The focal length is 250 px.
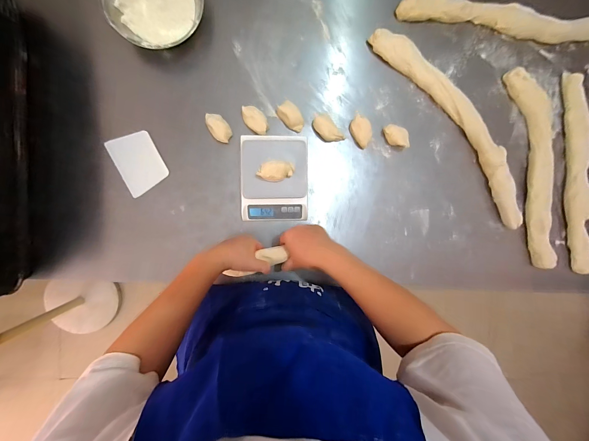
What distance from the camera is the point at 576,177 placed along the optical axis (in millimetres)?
614

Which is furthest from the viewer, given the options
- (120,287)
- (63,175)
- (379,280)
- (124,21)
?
(120,287)

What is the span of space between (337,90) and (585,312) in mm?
1876

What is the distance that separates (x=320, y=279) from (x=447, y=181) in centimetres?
38.9

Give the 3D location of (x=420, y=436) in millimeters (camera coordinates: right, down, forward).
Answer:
(95, 164, 190)

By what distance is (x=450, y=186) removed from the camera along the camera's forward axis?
60.7 cm

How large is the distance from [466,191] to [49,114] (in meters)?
0.965

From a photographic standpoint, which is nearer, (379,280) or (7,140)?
(379,280)

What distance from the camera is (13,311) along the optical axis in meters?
1.435

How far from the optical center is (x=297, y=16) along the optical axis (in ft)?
1.871

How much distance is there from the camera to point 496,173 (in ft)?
1.946

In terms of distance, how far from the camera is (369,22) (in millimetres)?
589

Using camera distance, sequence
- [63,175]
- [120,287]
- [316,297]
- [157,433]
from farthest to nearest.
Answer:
[120,287], [63,175], [316,297], [157,433]

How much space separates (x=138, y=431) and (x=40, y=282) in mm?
1949

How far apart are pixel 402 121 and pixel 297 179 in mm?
290

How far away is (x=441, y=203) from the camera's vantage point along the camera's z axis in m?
0.608

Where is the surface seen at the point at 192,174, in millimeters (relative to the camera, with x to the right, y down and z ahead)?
(-228, -102, 563)

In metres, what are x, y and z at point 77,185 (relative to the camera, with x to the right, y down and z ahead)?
(-0.508, -0.083, 0.589)

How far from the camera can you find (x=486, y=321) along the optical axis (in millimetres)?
1553

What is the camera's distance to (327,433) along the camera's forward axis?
18.2 centimetres

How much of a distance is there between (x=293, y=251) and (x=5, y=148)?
0.575 m

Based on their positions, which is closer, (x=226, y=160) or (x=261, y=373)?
(x=261, y=373)

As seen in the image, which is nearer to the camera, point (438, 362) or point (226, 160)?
point (438, 362)
